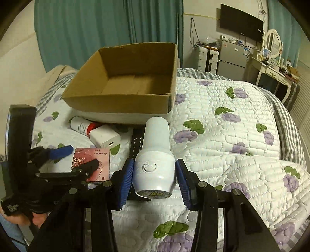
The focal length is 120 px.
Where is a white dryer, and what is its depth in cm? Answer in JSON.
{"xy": [155, 157], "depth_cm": 10.6}
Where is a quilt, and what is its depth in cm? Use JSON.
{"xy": [232, 139], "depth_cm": 18.8}
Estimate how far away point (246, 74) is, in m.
1.336
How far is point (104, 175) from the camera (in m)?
0.168
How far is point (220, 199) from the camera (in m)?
0.061
